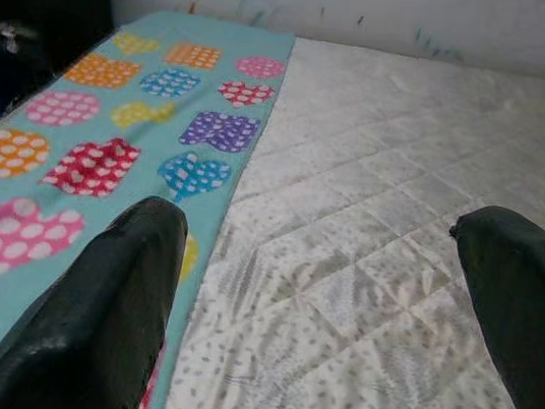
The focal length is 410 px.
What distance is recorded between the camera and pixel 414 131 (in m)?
0.63

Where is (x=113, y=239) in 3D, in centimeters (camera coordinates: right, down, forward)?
(-2.8, 0.6, 7.5)

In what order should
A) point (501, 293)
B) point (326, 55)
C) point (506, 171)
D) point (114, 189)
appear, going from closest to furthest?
point (501, 293) → point (114, 189) → point (506, 171) → point (326, 55)

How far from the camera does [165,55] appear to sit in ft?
2.40

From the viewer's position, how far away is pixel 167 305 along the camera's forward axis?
0.300 ft

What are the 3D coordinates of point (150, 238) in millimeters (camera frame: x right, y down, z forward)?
(-23, 6, 79)

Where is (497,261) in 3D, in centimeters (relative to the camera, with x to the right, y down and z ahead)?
(4.6, 1.2, 8.2)

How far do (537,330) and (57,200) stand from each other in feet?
1.45

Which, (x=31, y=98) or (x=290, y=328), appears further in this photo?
(x=31, y=98)

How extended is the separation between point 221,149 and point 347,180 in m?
0.16

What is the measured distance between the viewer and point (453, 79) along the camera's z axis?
31.41 inches

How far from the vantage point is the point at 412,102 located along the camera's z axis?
70.4 centimetres

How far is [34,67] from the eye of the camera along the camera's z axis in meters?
0.80

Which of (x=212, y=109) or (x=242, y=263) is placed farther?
(x=212, y=109)

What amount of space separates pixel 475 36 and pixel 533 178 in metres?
0.44

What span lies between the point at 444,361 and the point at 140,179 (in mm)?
349

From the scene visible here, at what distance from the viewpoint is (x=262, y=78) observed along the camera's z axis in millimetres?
705

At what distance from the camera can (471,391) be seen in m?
0.31

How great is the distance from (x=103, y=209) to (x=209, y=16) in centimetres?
64.8

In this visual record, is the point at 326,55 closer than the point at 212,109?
No

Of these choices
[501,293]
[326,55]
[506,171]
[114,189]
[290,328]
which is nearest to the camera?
[501,293]

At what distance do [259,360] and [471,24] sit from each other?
84.0 cm

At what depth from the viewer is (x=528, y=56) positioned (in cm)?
86.1
